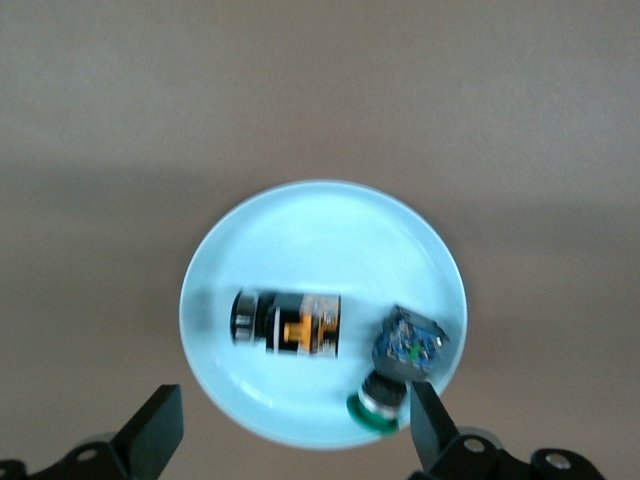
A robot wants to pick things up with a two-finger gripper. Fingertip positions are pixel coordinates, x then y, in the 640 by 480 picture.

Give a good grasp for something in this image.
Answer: [[295, 358], [296, 267]]

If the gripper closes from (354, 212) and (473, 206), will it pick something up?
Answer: No

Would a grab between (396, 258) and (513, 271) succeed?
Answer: No

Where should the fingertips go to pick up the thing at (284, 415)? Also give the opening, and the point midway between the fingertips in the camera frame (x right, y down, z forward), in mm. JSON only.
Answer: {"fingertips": [[361, 321], [476, 326]], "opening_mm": 78, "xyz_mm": [64, 54, 260]}

